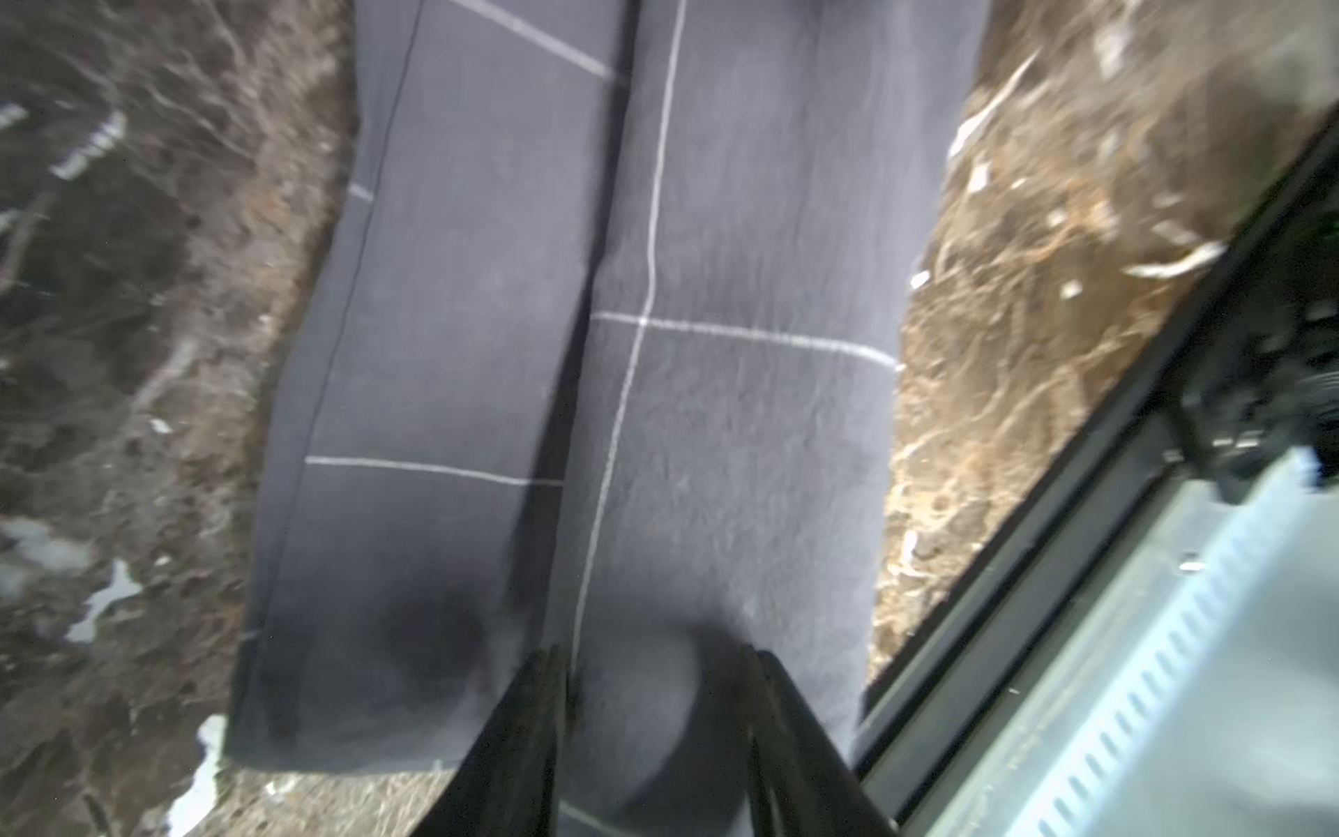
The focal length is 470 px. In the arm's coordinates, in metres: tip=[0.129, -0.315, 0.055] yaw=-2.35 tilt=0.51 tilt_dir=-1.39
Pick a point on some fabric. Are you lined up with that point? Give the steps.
Fabric: at (644, 515)
Spot straight below the gripper: (662, 674)
Error right in the picture: about -0.003 m
Error up in the picture: about 0.030 m
Picture right, in the arm's axes = (cos(yaw), sin(yaw)) = (cos(-2.35), sin(-2.35)) = (-0.703, -0.711)
Picture up, in the arm's axes = (-sin(yaw), cos(yaw)) = (0.711, -0.703)
Move = error right * picture right + error up * picture up = -0.003 * (-0.703, -0.711) + 0.030 * (0.711, -0.703) = (0.023, -0.019) m
Target = tip + move = (0.129, -0.315) + (0.023, -0.019) = (0.152, -0.334) m
Distance to move = sqrt(0.023^2 + (-0.019)^2) = 0.030 m
Lined up (within 0.02 m)? 0.030 >= 0.02, so no
